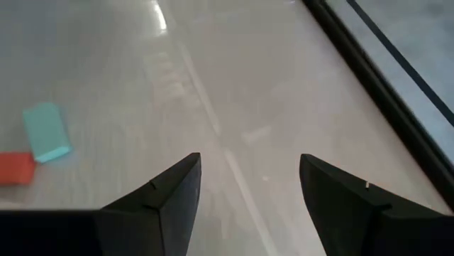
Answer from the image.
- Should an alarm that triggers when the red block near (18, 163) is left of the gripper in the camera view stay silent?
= no
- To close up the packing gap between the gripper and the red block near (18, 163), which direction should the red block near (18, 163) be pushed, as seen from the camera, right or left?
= right
